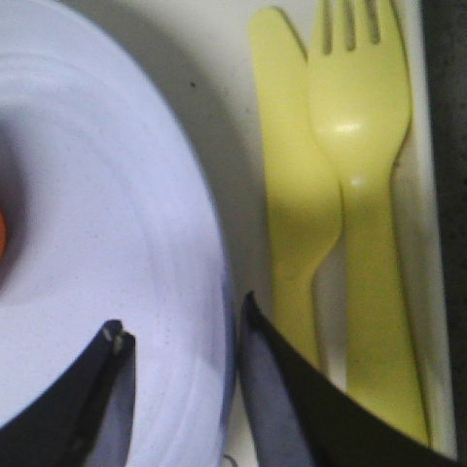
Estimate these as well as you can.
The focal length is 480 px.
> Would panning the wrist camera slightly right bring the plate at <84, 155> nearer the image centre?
No.
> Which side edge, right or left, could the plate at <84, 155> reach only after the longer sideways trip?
Right.
